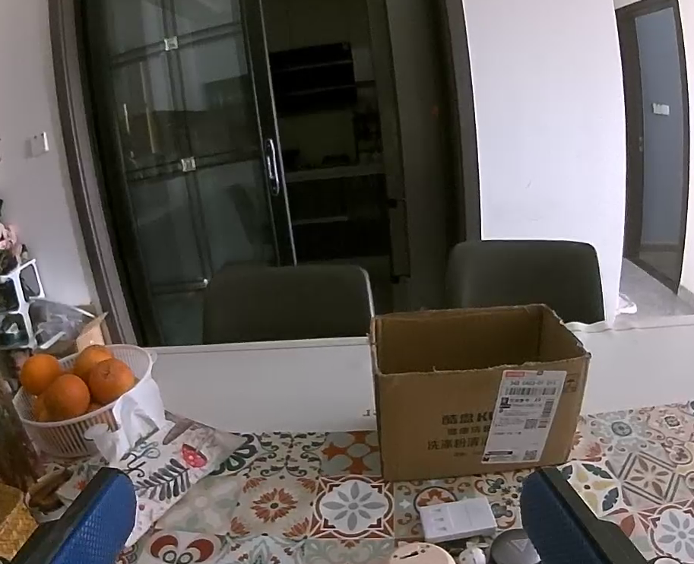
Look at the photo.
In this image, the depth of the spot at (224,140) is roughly 171.9 centimeters.
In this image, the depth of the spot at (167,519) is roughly 47.4 centimeters.
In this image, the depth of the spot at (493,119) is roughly 152.0 centimeters.
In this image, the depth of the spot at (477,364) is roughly 61.4 centimeters.
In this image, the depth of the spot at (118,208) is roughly 181.1 centimeters.
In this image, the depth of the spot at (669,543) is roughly 34.9 centimeters.
